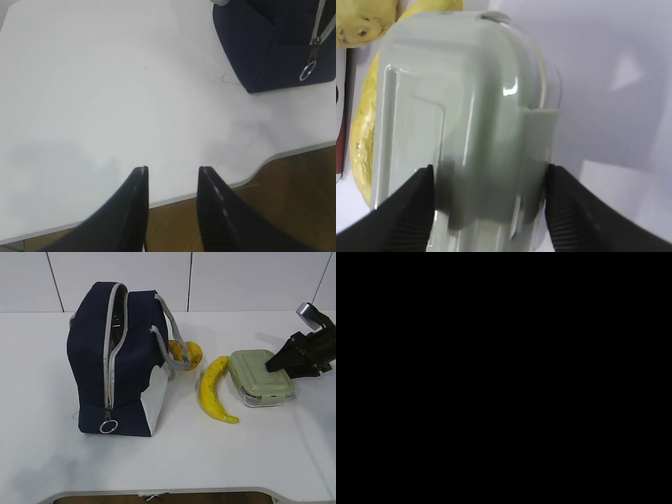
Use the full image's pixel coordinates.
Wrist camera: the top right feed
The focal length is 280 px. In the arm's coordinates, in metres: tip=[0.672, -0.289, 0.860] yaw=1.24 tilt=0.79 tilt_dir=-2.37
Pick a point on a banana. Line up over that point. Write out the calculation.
Banana: at (363, 147)
Where the gripper would land: (489, 183)
Offset right in the picture ≈ -0.141 m
Offset up in the picture ≈ -0.002 m
Picture right, in the arm's axes = (cos(yaw), sin(yaw)) = (cos(1.24), sin(1.24)) = (0.325, 0.946)
Picture up, in the arm's axes = (-sin(yaw), cos(yaw)) = (-0.946, 0.325)
Move = offset right * picture right + offset up * picture up = -0.141 * (0.325, 0.946) + (-0.002) * (-0.946, 0.325) = (-0.044, -0.134) m
New position = tip + move = (0.672, -0.289) + (-0.044, -0.134) = (0.628, -0.423) m
Length of the move = sqrt((-0.044)^2 + (-0.134)^2) = 0.141 m
Lined up to begin with (within 0.02 m)? 0.141 >= 0.02, so no
